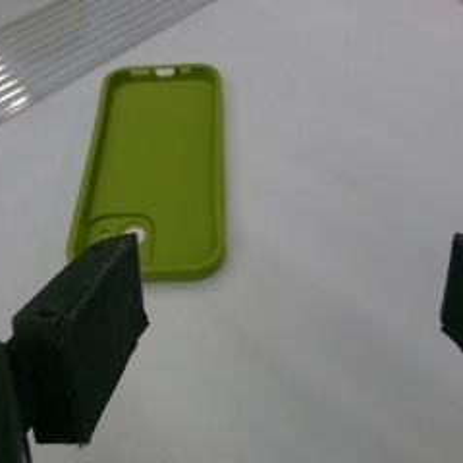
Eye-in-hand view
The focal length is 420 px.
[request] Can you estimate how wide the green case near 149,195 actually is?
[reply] roughly 7.7 cm
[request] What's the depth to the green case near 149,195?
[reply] roughly 23.2 cm
